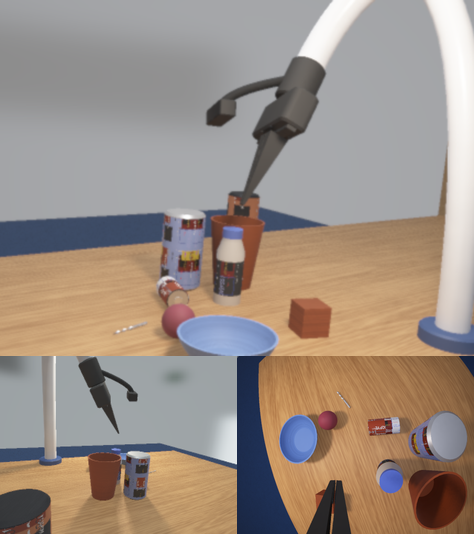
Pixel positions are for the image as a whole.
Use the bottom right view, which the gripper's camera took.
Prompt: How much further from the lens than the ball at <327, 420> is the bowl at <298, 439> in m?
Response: 0.055

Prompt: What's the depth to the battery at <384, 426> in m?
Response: 0.232

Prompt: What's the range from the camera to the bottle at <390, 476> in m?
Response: 0.149

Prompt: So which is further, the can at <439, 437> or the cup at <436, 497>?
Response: cup

